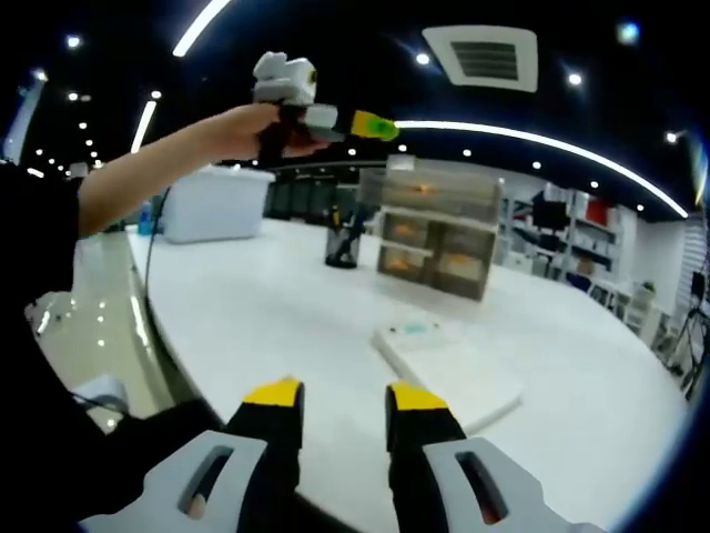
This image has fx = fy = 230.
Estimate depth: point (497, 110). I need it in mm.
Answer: ~2209 mm.
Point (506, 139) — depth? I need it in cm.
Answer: ~307.3 cm.
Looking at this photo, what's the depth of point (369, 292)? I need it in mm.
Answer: ~389 mm.
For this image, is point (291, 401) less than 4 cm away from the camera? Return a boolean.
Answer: False
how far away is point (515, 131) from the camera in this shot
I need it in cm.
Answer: ~232.0 cm.
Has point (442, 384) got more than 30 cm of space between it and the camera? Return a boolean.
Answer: False
